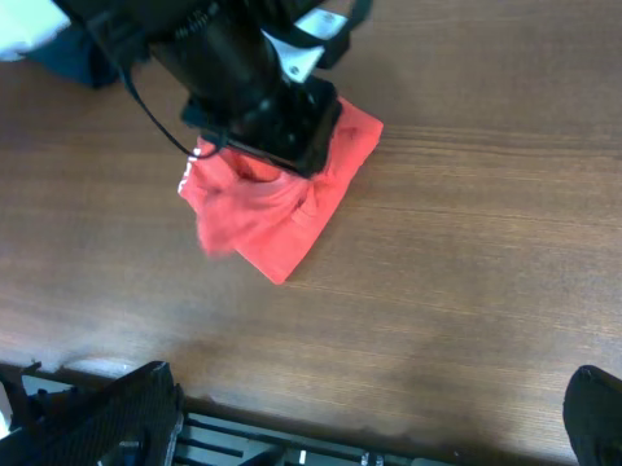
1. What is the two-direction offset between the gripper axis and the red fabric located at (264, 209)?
12.0 cm to the left, 10.1 cm down
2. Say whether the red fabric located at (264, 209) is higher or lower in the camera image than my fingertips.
Higher
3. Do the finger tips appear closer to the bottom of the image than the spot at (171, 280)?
Yep
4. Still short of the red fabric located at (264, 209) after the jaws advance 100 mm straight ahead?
Yep
